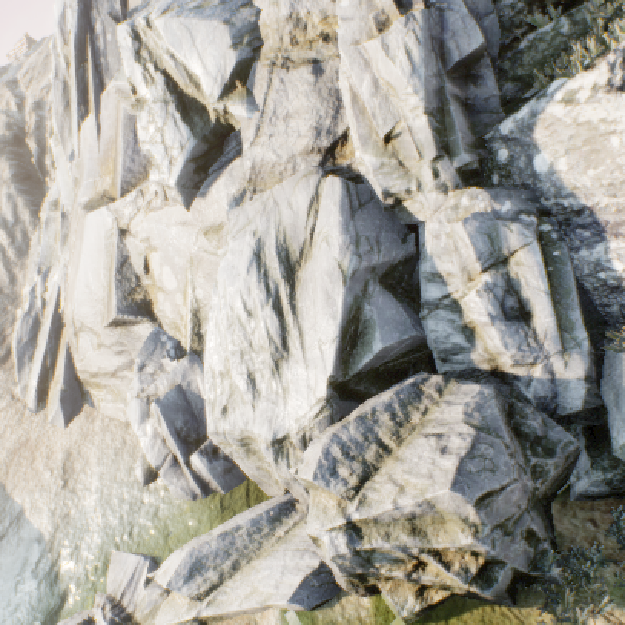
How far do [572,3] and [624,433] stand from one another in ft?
21.5

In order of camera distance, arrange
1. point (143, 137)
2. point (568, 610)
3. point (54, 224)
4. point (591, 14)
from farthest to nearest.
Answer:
point (54, 224), point (143, 137), point (591, 14), point (568, 610)

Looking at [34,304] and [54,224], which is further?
[54,224]

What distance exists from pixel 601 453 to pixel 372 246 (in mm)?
4934

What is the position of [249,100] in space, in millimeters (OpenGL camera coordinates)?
(-1539, 4886, -11924)

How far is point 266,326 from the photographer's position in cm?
991

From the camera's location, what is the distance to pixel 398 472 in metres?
6.93

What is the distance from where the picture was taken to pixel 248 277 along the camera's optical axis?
35.0 ft

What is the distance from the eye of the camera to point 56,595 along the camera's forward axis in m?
12.4

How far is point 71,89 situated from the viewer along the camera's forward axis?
19190 millimetres

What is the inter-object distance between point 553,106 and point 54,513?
1668 centimetres

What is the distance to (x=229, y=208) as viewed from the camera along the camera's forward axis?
12846mm

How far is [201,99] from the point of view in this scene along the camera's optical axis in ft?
42.4

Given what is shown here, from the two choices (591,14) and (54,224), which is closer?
(591,14)

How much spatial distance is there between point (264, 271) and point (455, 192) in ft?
13.2

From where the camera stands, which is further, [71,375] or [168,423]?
[71,375]

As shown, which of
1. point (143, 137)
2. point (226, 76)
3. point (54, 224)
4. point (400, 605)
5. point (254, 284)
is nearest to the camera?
point (400, 605)

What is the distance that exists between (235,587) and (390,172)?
846 cm

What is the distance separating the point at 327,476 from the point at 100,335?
484 inches

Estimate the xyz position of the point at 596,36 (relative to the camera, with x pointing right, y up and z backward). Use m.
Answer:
(4.07, 3.96, -7.99)

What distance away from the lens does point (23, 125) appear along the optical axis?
113ft

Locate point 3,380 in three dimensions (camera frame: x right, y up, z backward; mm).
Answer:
(-13758, -3015, -20474)

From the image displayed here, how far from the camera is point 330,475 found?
730cm
